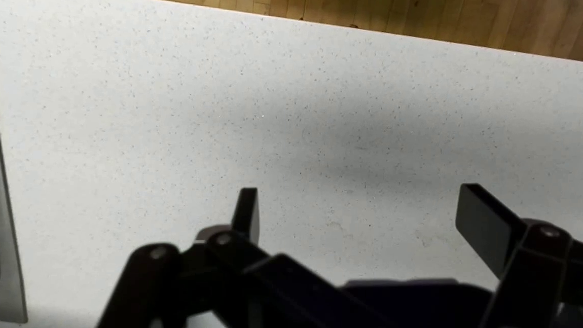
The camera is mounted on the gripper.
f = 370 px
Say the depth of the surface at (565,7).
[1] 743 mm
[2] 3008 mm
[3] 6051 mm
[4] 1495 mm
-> 4
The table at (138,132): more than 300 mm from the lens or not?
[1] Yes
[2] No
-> 1
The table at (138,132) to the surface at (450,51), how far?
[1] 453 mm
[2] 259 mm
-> 1
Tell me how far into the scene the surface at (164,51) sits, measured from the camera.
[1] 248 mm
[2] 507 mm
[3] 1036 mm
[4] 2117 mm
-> 2
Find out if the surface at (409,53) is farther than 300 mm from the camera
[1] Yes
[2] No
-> 1
